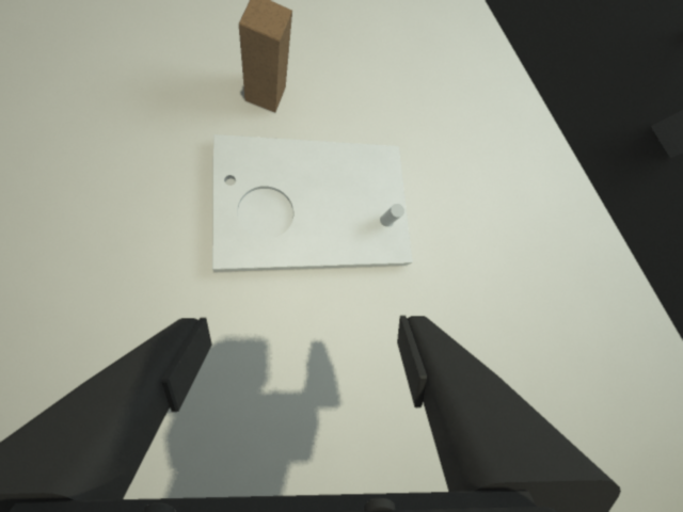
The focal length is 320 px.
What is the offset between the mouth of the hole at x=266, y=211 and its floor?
0.2 inches
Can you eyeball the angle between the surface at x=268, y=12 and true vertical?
90°
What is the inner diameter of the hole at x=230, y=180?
0.4 inches
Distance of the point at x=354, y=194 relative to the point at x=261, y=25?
6.2 inches
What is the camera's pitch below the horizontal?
72°
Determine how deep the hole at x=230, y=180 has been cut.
0.3 inches
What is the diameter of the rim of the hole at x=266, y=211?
2.0 inches
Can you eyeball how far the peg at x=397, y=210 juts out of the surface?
1.1 inches
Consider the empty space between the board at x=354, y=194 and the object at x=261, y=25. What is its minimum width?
1.4 inches
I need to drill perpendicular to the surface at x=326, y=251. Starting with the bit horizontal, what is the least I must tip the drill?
90°
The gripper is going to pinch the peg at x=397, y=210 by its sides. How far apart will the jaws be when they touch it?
0.5 inches
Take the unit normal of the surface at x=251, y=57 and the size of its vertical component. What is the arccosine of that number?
90°
